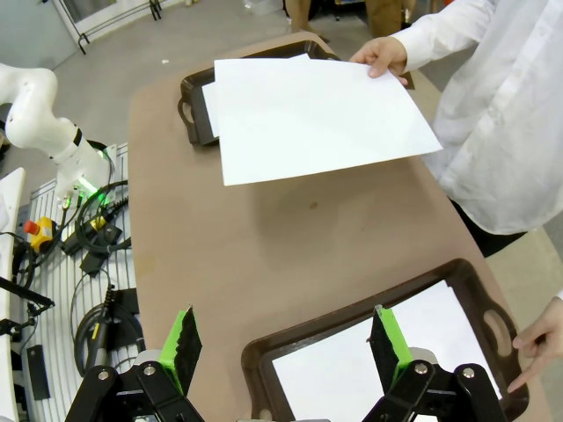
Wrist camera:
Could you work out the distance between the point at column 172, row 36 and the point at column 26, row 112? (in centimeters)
Looks like 291.3 cm.
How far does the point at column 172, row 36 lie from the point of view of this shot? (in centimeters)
280.7 cm from the camera.
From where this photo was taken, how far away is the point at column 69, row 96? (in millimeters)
2638 mm.
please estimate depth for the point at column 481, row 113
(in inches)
About 19.0 in from the camera.
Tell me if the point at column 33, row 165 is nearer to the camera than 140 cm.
no
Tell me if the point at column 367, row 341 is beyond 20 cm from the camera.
yes
